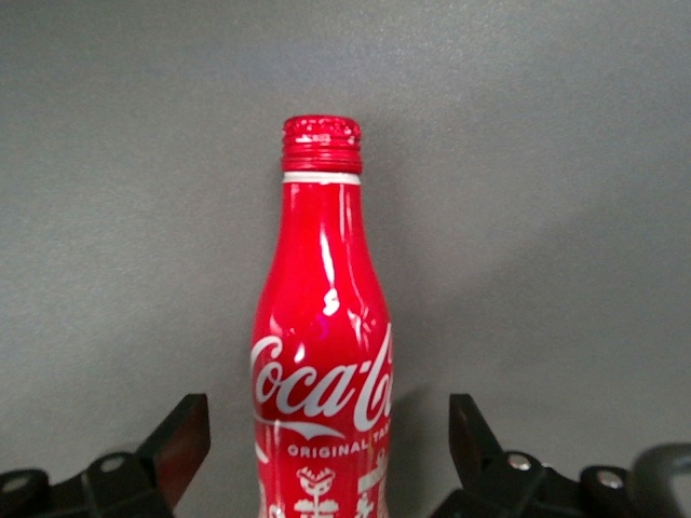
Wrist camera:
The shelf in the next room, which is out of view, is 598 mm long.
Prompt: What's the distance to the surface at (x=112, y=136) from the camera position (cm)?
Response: Seen from the camera, the surface at (x=112, y=136) lies at a depth of 16.6 cm.

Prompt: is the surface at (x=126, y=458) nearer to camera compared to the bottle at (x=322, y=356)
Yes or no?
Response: Yes.

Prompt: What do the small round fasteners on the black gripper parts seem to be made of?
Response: They seem to be made of shiny metal.

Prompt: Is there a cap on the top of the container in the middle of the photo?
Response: Yes, the container has a cap on its top.

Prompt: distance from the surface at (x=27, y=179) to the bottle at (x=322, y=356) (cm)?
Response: Measured point to point, the surface at (x=27, y=179) and the bottle at (x=322, y=356) are 14.2 cm apart.

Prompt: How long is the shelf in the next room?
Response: The shelf in the next room is 598 mm long.

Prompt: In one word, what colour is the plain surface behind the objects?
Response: Grey

